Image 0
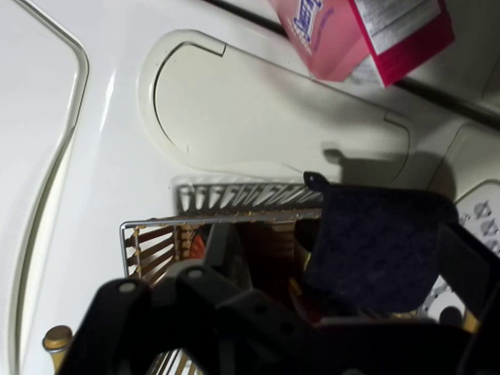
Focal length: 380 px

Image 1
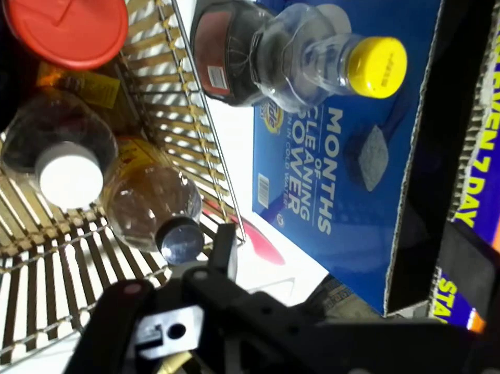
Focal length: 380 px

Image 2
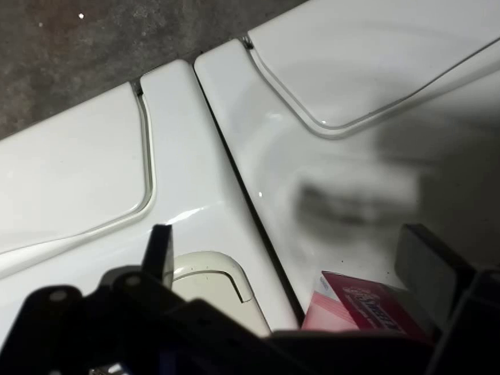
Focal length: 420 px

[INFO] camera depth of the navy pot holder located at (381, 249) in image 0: 39.2 centimeters
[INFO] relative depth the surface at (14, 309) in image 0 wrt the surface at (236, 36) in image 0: 9.9 centimeters
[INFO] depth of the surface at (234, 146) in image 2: 41.4 centimeters
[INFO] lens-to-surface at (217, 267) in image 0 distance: 12.5 centimeters
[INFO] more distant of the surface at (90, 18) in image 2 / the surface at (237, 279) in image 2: the surface at (90, 18) in image 2
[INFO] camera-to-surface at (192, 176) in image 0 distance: 43.1 centimeters
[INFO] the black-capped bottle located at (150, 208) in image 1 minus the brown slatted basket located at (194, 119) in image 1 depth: -7.1 centimeters
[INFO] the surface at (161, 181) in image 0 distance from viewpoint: 43.3 centimeters
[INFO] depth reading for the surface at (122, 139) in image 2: 42.2 centimeters
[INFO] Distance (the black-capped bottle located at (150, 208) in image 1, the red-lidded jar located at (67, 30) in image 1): 12.2 centimeters
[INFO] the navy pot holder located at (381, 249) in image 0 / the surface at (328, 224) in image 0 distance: 7.3 centimeters
